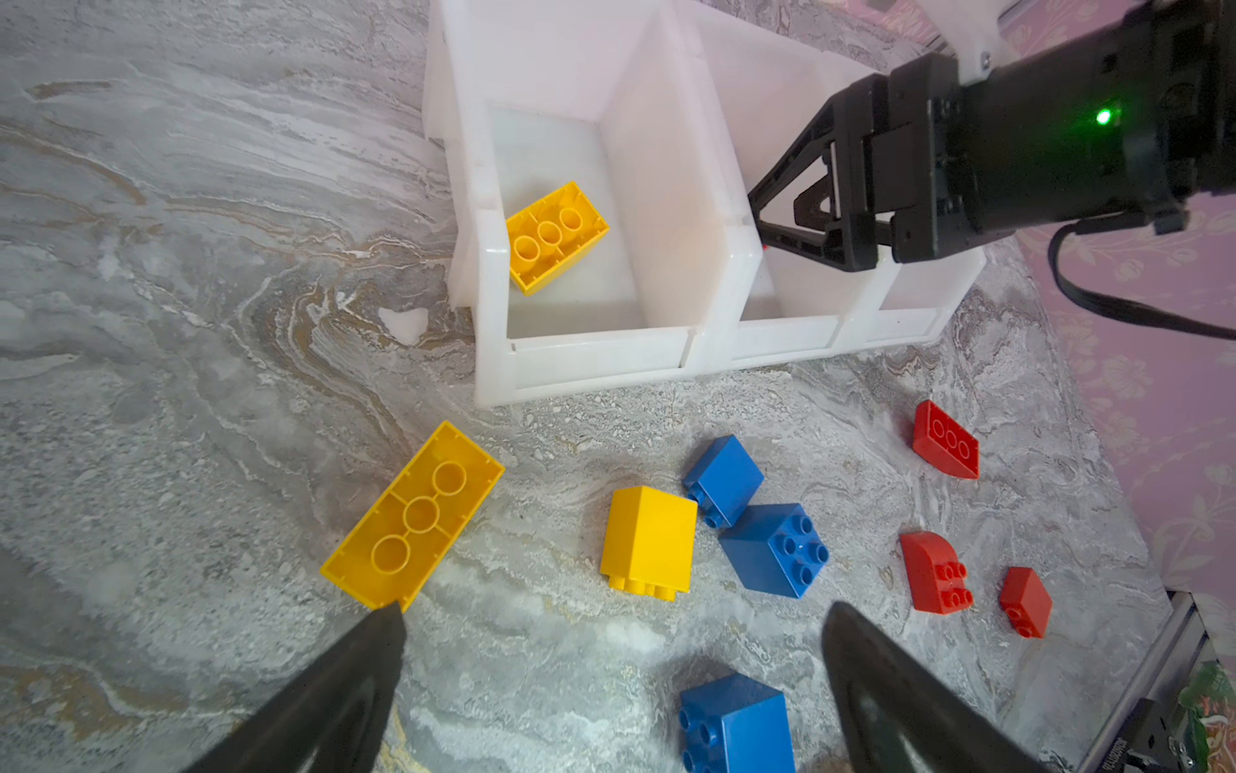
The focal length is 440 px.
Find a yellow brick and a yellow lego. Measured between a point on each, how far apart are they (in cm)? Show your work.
Yellow brick: at (649, 533), depth ≈ 19.7 cm
Yellow lego: at (383, 562), depth ≈ 16.0 cm
Offset across the image ≈ 10.1 cm
Depth offset = 19.7 - 16.0 = 3.7 cm
Distance = √(offset across the image² + depth offset²) = √(10.1² + 3.7²) = 10.8 cm
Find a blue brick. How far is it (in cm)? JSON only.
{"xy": [774, 549], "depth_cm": 21.8}
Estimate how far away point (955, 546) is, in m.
0.34
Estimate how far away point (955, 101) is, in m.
0.16
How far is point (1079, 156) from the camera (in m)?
0.14
